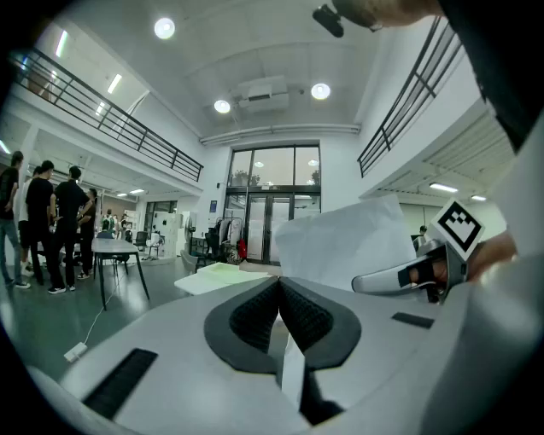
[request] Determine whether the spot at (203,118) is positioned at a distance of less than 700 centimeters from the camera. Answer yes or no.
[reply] Yes
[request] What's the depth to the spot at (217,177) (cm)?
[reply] Approximately 462.3 centimeters
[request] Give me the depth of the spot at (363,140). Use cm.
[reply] Approximately 320.8 centimeters
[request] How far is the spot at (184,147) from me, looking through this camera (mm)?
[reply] Approximately 3851 millimeters
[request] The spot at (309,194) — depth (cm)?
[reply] Approximately 411.3 centimeters
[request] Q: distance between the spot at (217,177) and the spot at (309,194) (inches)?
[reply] Approximately 135.7 inches
